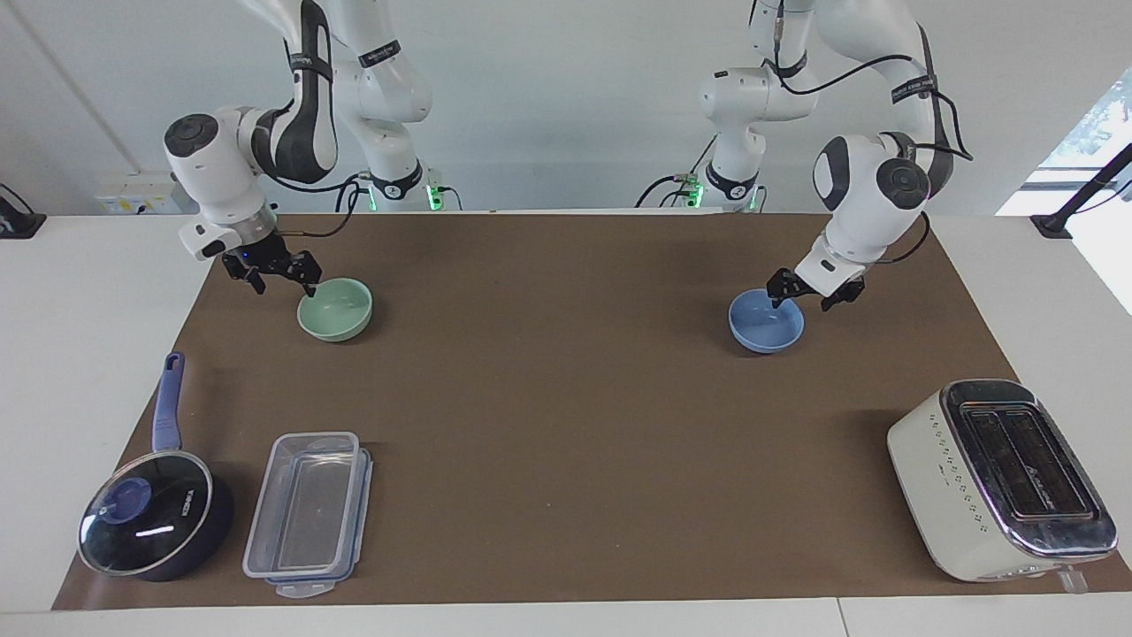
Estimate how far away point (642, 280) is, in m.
1.14
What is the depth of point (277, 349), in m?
1.02
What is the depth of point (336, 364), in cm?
100.8
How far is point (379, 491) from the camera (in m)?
0.87
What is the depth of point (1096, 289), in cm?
116.7
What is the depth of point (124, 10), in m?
1.43
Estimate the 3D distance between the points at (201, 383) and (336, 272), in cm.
31.9
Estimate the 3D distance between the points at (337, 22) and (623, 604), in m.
1.11
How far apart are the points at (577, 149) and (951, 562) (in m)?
1.51
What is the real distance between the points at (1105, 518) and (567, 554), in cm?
70.8
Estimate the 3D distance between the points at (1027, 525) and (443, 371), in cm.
88.8
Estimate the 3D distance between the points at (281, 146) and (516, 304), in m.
0.50
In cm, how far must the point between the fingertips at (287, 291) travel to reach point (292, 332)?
9.4
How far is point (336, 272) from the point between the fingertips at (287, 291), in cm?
15.8
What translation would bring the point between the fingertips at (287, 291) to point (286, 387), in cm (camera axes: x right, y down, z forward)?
0.4, 17.4, -1.2
